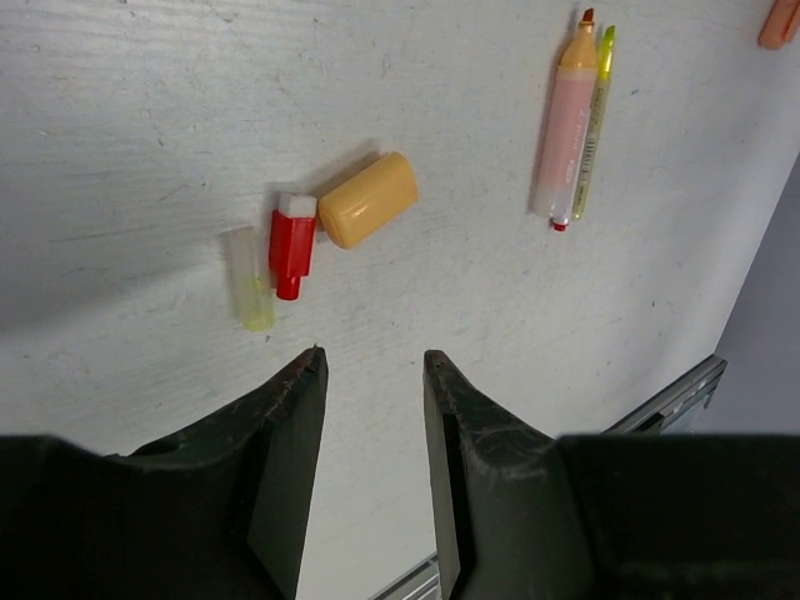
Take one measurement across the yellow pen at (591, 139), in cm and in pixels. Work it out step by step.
True size ≈ 10.4 cm
Endpoints: (578, 218), (612, 26)
Size in the image = sqrt((612 - 578)^2 + (218 - 26)^2) = 195 px
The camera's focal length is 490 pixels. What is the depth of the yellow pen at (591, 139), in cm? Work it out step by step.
Depth = focal length * true size / size in the image = 490 * 10.4 / 195 = 26.1 cm
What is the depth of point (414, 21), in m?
0.19
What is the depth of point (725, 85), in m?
0.38
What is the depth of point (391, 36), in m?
0.18
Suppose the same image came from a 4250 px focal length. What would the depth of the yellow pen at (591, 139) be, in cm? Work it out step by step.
Depth = focal length * true size / size in the image = 4250 * 10.4 / 195 = 226.7 cm
